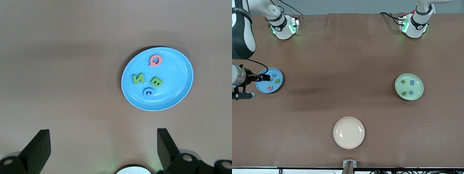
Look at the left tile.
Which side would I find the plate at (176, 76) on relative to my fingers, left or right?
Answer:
right
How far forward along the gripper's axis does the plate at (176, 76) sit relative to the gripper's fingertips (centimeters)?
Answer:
35.2
